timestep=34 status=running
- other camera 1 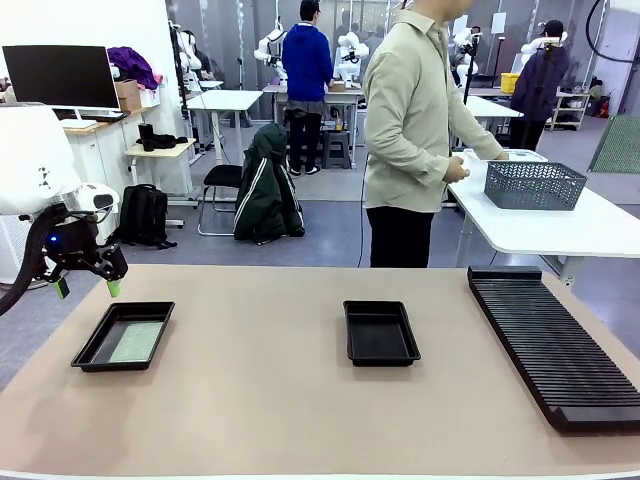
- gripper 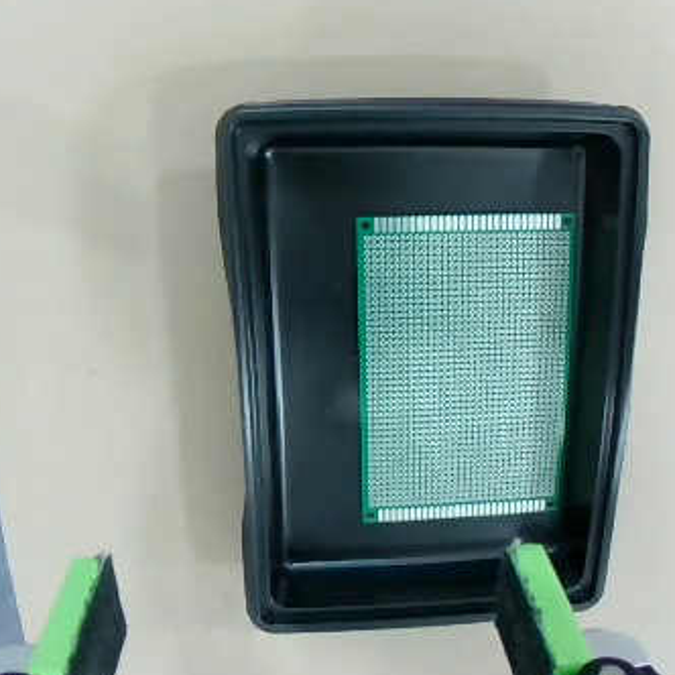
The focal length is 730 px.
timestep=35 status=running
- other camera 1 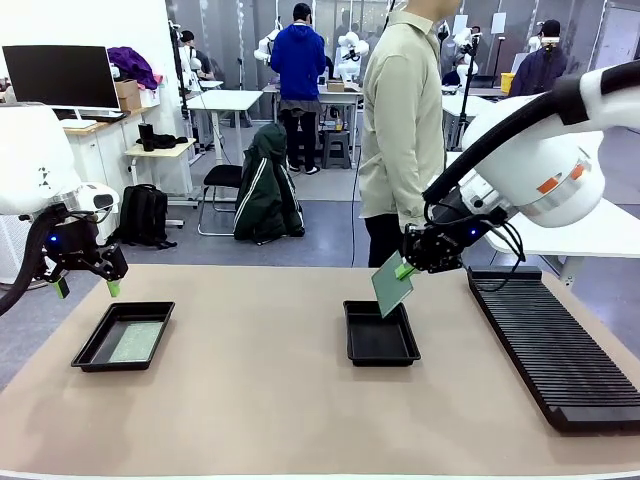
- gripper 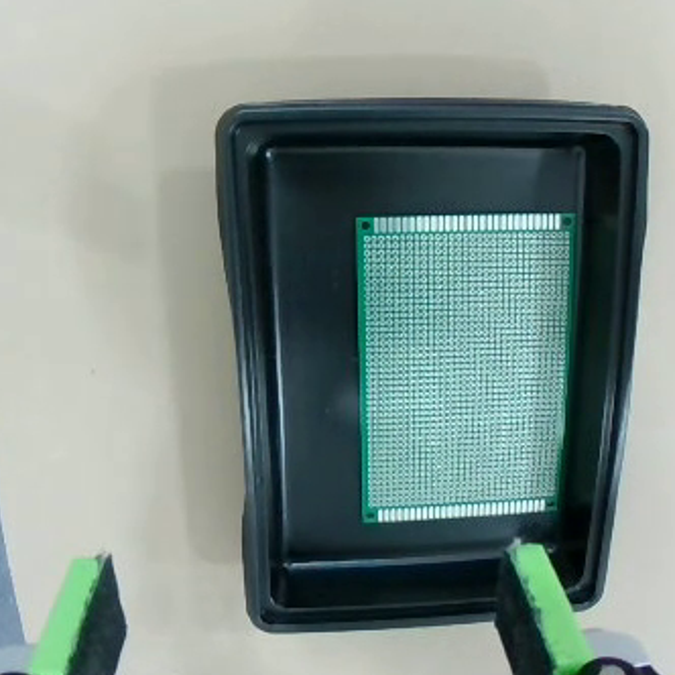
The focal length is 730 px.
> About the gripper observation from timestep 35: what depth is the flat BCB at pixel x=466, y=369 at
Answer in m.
0.264m
